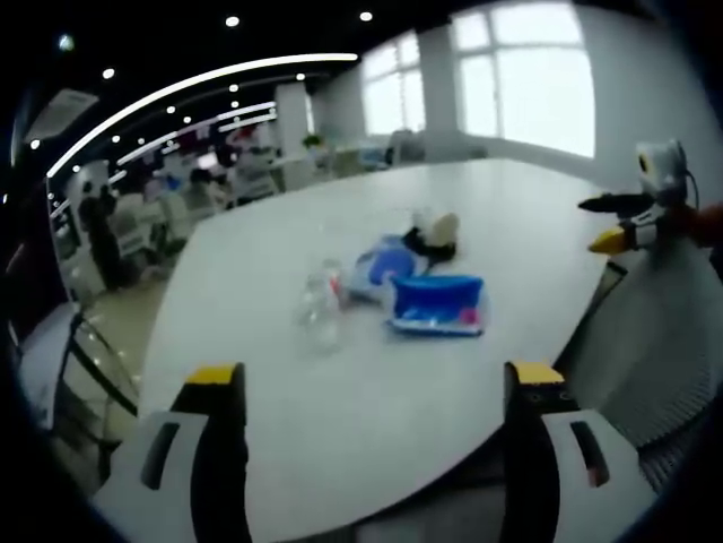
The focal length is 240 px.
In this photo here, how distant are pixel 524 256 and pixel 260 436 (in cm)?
53.4

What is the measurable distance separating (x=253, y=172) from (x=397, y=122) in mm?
2448

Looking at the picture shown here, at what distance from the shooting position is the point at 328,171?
9.827 ft

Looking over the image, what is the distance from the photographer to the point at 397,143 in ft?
7.760

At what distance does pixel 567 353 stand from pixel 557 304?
0.100 metres

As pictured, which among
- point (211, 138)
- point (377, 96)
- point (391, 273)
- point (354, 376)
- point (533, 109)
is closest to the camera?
point (354, 376)

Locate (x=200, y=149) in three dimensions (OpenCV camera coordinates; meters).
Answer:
(-2.192, -1.486, 2.223)

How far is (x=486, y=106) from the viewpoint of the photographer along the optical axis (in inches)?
83.45

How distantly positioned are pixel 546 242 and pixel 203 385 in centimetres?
63.4

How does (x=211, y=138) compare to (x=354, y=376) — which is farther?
(x=211, y=138)

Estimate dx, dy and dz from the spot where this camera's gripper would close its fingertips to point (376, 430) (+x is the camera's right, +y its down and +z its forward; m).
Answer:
(0.007, 0.108, 0.070)

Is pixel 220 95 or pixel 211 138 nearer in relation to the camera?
pixel 211 138

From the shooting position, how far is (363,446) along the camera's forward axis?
180mm

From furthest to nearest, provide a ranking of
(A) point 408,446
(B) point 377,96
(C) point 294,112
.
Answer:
(C) point 294,112, (B) point 377,96, (A) point 408,446

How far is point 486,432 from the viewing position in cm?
17.2

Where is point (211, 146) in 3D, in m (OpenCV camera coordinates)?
(-2.041, -1.524, 2.280)

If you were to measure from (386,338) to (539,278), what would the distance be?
0.300 metres

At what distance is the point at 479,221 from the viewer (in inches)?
23.13

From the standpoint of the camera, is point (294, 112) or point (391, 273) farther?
point (294, 112)

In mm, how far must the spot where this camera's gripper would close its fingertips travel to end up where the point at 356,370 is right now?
154

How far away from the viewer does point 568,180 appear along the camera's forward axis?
1.132 metres

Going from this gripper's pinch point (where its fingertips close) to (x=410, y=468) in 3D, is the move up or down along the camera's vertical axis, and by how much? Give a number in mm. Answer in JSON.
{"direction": "down", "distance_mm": 129}

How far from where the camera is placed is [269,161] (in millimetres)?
2667

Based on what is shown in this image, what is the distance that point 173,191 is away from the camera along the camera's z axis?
2275mm

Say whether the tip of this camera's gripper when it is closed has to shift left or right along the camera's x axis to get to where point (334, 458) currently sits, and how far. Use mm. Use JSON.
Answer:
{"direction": "left", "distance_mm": 32}

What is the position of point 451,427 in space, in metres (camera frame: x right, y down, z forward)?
(0.077, 0.156, 0.186)

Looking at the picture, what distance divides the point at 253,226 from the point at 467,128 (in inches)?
113.61
